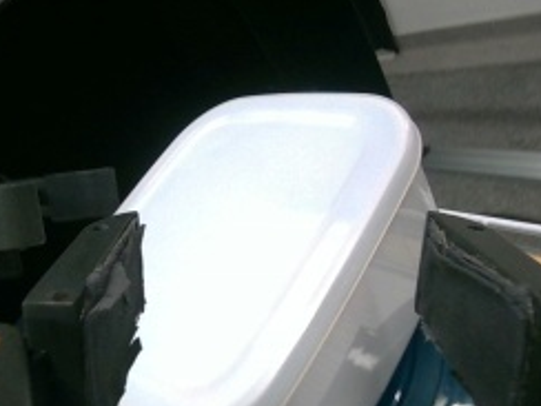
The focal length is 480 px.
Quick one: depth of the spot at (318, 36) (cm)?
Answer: 135.4 cm.
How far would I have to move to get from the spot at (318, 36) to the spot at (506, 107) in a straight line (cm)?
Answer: 62.1 cm.
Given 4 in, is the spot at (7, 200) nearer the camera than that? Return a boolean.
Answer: False
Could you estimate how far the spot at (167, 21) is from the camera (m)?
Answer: 1.245 m.
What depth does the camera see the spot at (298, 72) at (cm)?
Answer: 145.7 cm.
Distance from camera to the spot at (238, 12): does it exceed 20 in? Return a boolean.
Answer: True
